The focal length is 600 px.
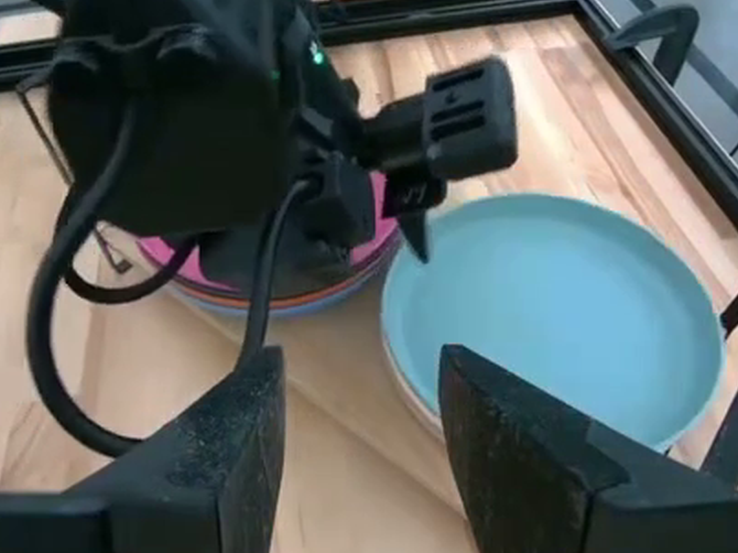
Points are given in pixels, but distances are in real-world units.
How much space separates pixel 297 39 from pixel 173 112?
0.10 m

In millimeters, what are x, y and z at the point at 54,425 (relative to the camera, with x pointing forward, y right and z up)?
(395, -219, -104)

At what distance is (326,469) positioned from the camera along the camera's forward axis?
1.253ft

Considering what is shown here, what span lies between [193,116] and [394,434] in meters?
0.24

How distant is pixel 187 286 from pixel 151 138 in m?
0.22

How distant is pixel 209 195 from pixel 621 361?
281mm

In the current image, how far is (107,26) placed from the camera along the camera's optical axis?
5.42 inches

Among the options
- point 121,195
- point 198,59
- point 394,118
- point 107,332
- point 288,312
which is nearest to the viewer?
point 198,59

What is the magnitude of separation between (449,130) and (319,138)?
0.05 metres

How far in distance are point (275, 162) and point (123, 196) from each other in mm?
46

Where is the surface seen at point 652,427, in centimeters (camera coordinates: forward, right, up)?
(32.8, 14.8, -7.9)

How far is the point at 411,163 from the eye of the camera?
0.28 meters

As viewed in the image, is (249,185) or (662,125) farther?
(662,125)

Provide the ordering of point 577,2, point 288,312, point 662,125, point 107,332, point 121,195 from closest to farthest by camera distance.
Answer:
1. point 121,195
2. point 288,312
3. point 107,332
4. point 662,125
5. point 577,2

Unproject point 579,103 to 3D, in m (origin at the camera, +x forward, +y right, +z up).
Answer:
(0.609, 0.207, 0.172)

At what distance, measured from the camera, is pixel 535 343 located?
372mm

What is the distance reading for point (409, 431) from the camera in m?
0.35

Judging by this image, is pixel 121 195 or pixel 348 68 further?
pixel 348 68

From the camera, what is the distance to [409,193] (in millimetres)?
282

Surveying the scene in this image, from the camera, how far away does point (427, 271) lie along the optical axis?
0.39 metres

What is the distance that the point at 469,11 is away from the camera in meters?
0.69

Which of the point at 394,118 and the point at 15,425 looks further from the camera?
the point at 15,425

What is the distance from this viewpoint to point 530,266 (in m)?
0.40
